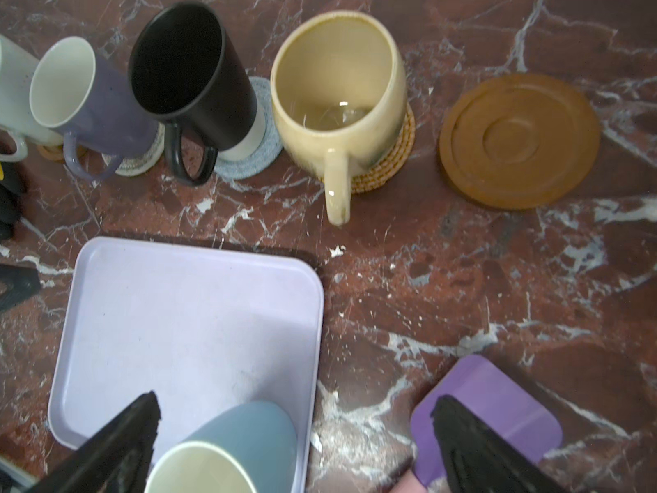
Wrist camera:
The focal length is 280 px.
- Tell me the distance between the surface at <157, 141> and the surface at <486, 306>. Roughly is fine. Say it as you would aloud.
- three hundred seventy-seven millimetres
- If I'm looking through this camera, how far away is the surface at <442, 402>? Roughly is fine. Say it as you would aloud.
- ninety-four millimetres
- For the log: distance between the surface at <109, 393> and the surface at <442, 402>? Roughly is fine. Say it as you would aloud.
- three hundred fifty-eight millimetres
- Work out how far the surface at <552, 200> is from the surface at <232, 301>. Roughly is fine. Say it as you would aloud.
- two hundred eighty-four millimetres
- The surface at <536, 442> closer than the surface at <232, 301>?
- yes
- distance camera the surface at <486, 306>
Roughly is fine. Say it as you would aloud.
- two hundred forty-five millimetres
